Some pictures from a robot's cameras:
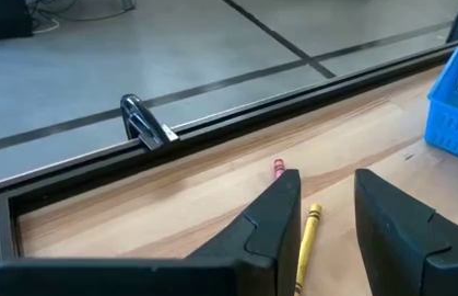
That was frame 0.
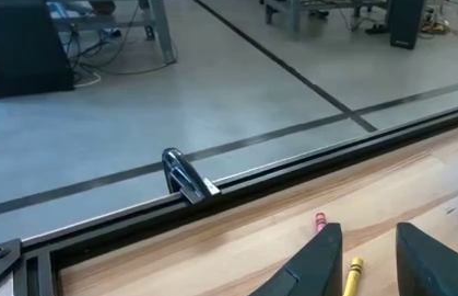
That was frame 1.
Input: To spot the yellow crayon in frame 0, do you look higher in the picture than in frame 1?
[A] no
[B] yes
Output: [B]
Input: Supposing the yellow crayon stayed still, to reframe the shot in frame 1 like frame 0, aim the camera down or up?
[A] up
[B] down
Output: [B]
